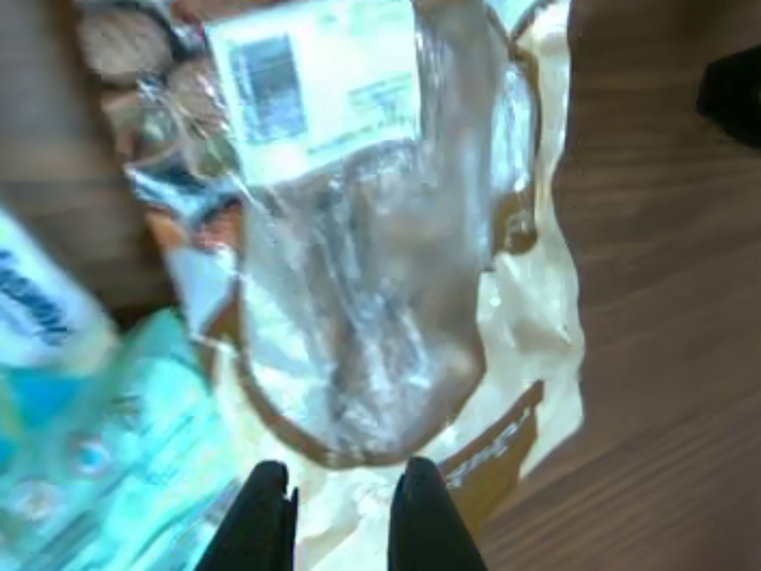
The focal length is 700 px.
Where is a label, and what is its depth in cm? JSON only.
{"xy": [315, 57], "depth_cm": 16.7}
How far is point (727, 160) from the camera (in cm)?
29.8
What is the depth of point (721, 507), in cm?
37.1
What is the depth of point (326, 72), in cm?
17.0
